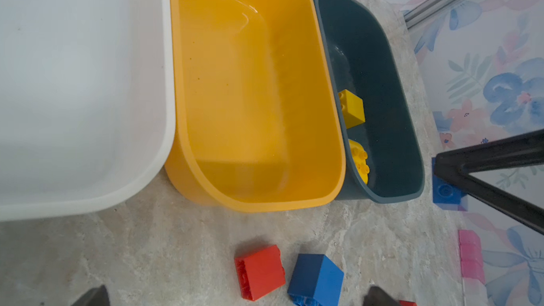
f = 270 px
**Question:** After flipping this image so left swaps with right, is the dark teal container near 356,43 on the right or left?
1. right 2. left
**Answer:** 2

**Question:** If y coordinates were measured upward from the bottom edge of the photo, which of the square yellow lego near 353,110 or the blue lego near 313,292 would have the smaller y?
1. the blue lego 2. the square yellow lego
**Answer:** 1

**Question:** If the left half of the photo were blacked out, could you still see the part of the white tub near 18,104?
1. yes 2. no
**Answer:** 2

**Question:** With depth measured from the camera, does `depth(the square yellow lego near 353,110) < depth(the blue lego near 313,292)` hold?
1. yes 2. no
**Answer:** 2

